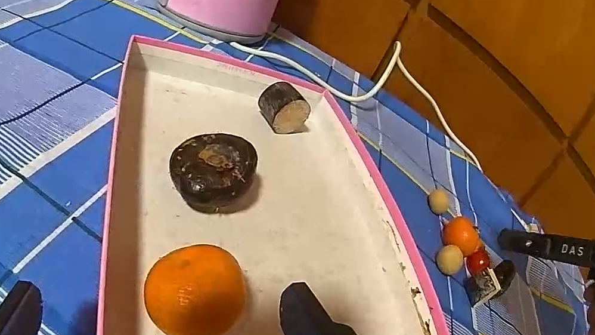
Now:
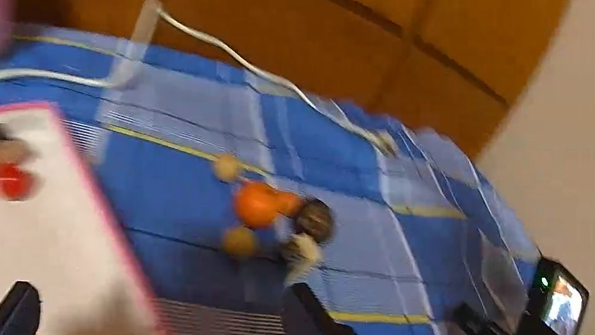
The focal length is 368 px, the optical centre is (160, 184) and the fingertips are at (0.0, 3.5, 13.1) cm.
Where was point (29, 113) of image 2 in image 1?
[307, 90]
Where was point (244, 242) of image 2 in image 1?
[456, 261]
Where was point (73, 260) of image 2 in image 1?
[346, 221]
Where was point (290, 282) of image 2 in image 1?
[474, 308]
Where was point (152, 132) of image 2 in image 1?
[385, 150]
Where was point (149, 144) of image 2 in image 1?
[385, 158]
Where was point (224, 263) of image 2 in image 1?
[438, 272]
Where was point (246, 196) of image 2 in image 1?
[457, 228]
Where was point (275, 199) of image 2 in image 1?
[476, 234]
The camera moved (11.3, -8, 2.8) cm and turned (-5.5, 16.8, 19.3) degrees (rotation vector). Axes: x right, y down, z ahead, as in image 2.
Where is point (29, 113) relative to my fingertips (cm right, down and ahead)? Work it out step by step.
In image 1: (307, 90)
Lens distortion: too large to triangulate
Depth: about 29.2 cm
Right of the camera: about -11.0 cm
Down from the camera: about -6.0 cm
From the fingertips = (right, down, depth) - fingertips = (-11.0, -6.0, 29.2) - (0.0, 3.5, 13.1) = (-11.0, -9.5, 16.1) cm
Between the fingers? no
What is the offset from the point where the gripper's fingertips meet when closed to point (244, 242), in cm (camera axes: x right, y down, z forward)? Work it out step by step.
In image 1: (456, 261)
Lens distortion: too large to triangulate
Depth: about 26.6 cm
Right of the camera: about 6.2 cm
Down from the camera: about 4.3 cm
From the fingertips = (right, down, depth) - fingertips = (6.2, 4.3, 26.6) - (0.0, 3.5, 13.1) = (6.2, 0.8, 13.5) cm
Between the fingers? no
